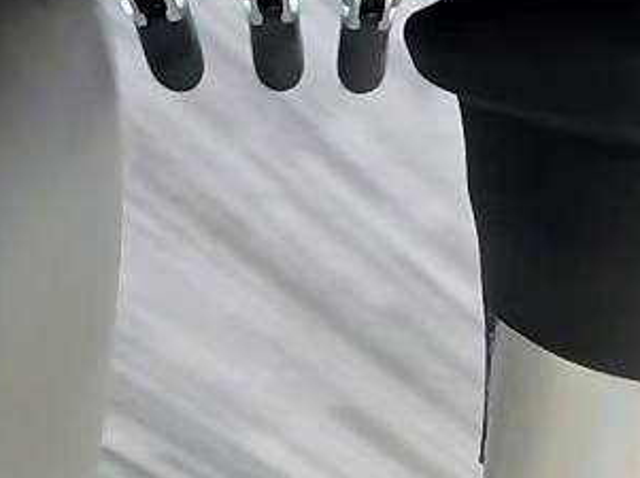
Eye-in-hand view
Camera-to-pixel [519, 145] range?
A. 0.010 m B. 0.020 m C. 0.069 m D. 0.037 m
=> C
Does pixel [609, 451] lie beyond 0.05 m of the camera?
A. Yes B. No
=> A
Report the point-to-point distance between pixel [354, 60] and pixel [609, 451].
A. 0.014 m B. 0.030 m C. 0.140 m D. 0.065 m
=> C
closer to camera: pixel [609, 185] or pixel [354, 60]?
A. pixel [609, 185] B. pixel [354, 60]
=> A
